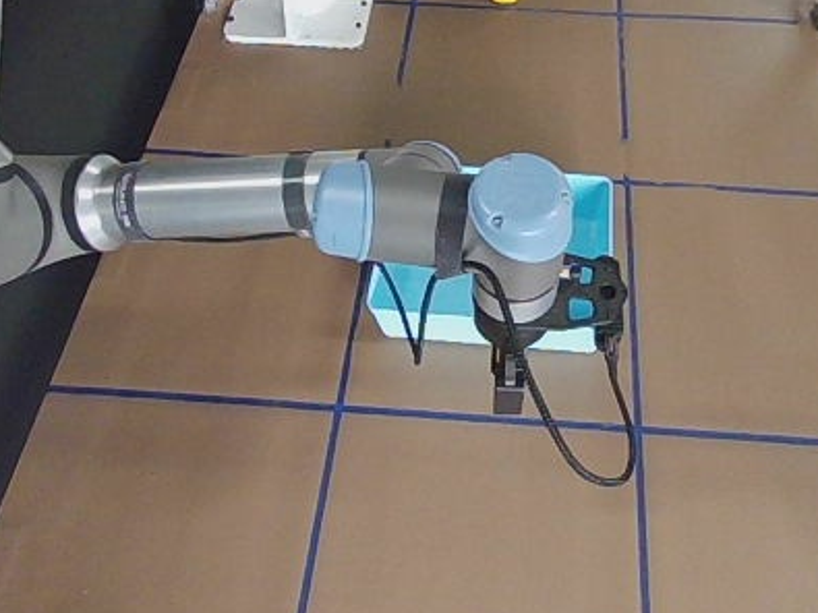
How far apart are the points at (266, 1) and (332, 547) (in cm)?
98.5
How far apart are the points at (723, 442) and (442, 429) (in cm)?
36.8
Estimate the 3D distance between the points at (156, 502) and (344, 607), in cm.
27.3
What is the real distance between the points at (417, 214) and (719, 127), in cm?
88.2
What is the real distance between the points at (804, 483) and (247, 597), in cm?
69.5
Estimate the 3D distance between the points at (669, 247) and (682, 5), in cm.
55.8
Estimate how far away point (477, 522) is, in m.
0.940
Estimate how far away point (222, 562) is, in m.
0.916
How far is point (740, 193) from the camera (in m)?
1.224
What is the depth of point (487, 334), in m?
0.687
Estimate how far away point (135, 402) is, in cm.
103.0
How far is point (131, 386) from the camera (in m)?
1.041
